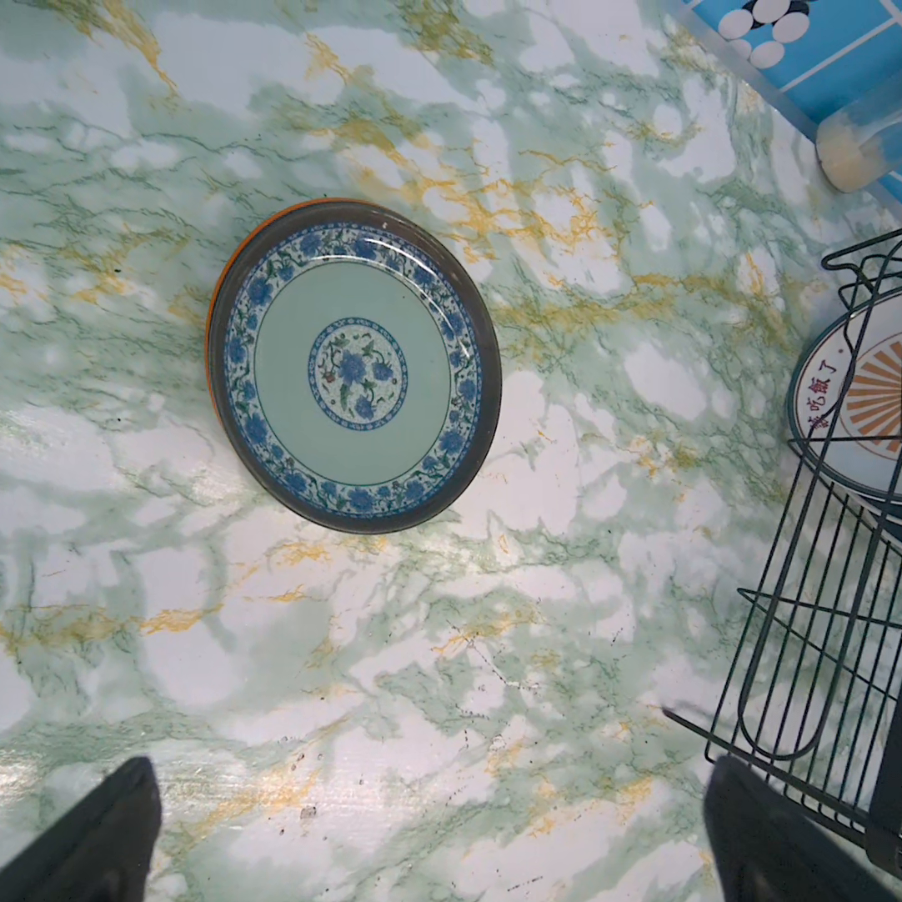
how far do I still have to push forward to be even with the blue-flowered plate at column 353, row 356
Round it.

22 cm

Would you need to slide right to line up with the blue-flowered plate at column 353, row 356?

No

